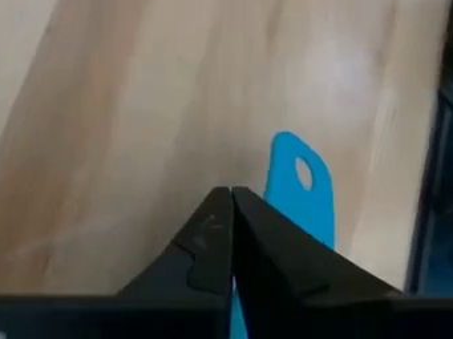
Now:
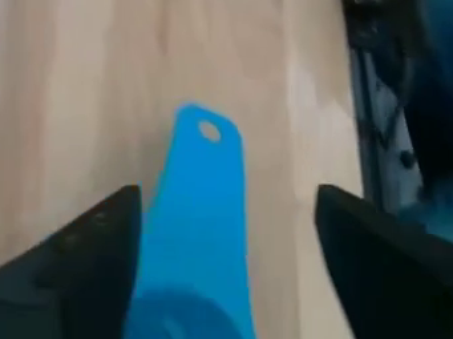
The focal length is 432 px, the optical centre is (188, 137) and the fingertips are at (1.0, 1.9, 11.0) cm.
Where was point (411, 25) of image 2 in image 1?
out of view
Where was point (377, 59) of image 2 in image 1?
out of view
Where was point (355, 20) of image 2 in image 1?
[448, 68]
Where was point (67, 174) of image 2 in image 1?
[131, 188]
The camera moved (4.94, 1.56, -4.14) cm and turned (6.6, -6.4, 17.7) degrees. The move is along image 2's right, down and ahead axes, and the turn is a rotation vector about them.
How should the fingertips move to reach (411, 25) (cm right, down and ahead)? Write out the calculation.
Match in image 1: out of view, so can't triangulate
Estimated depth ≈ 22.1 cm
Right of the camera = (x - centre x) · depth / focal length = (411 - 188) · 22.1 / 432 = 11.4 cm
Down from the camera = (y - centre y) · depth / focal length = (25 - 137) · 22.1 / 432 = -5.7 cm
From the fingertips = (right, down, depth) - fingertips = (11.4, -5.7, 22.1) - (1.0, 1.9, 11.0) = (10.4, -7.6, 11.1) cm
Is that point where the fingertips would close? no
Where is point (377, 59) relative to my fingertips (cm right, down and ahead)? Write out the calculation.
Match in image 1: out of view, so can't triangulate
Estimated depth ≈ 24.2 cm
Right of the camera = (x - centre x) · depth / focal length = (377 - 188) · 24.2 / 432 = 10.6 cm
Down from the camera = (y - centre y) · depth / focal length = (59 - 137) · 24.2 / 432 = -4.4 cm
From the fingertips = (right, down, depth) - fingertips = (10.6, -4.4, 24.2) - (1.0, 1.9, 11.0) = (9.6, -6.3, 13.2) cm
Is that point where the fingertips would close? no
